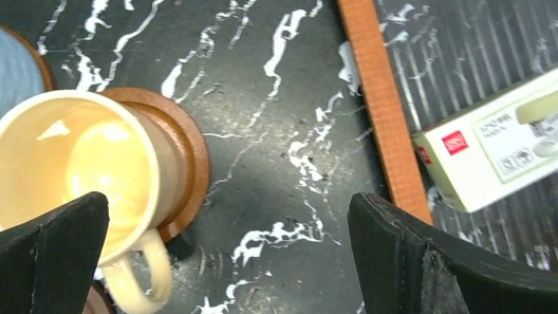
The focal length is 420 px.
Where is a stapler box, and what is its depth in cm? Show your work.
Location: (516, 137)
Endpoints: (497, 94), (538, 178)
Size in pixels = sqrt((538 - 497)^2 + (178 - 94)^2) = 93 px
Physical size ≈ 5.6 cm
Depth = focal length * physical size / size in pixels = 420 * 5.6 / 93 = 25.3 cm
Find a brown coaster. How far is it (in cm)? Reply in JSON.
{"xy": [163, 111], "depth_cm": 27.7}
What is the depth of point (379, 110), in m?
0.267
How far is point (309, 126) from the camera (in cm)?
29.0
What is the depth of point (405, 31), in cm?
29.2
